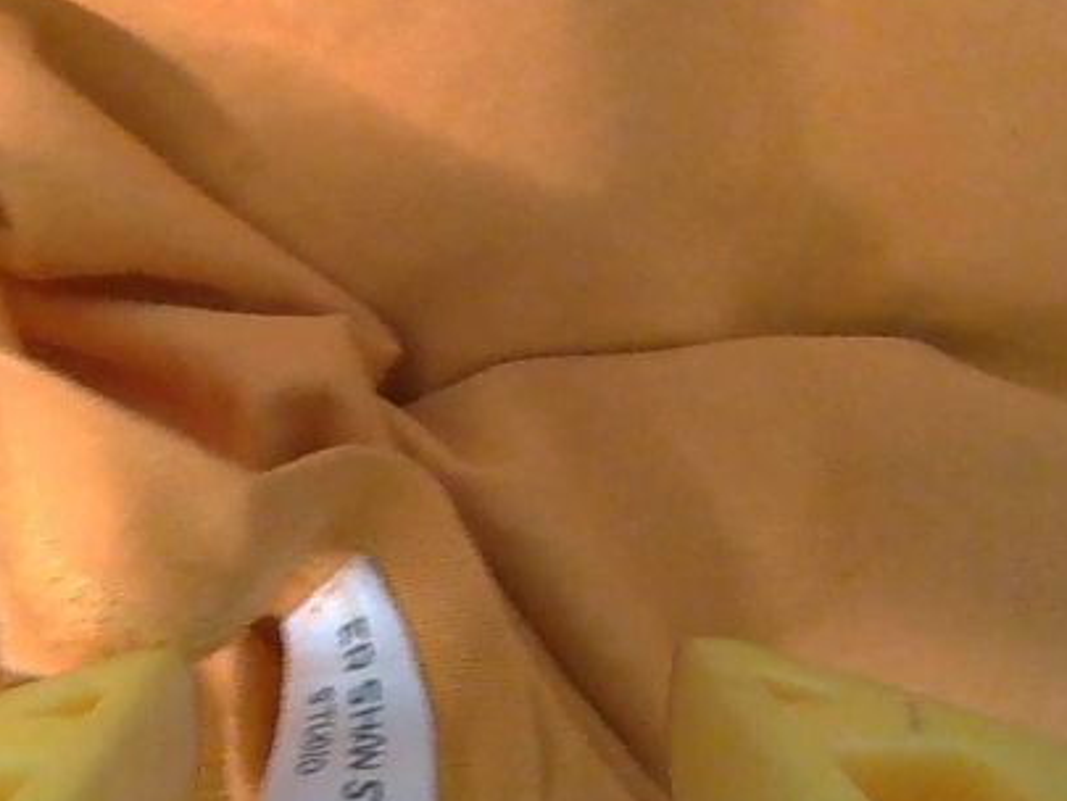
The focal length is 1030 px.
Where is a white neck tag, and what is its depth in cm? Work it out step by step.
Pixel: (343, 752)
Opposite edges: (276, 743), (434, 749)
Apparent size = sqrt((434 - 276)**2 + (749 - 743)**2) = 158 px
Physical size ~ 1.8 cm
Distance from the camera = focal length * physical size / apparent size = 1030 * 1.8 / 158 = 11.7 cm
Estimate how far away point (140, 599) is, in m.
0.106
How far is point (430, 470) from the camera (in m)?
0.139
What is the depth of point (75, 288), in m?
0.147
